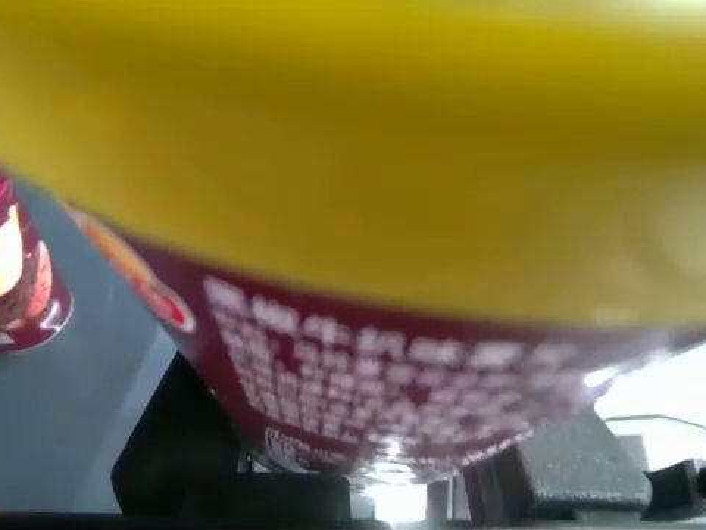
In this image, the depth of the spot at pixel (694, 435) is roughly 48.0 centimeters.
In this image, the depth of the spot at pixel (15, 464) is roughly 27.1 centimeters.
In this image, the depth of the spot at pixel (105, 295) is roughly 36.0 centimeters.
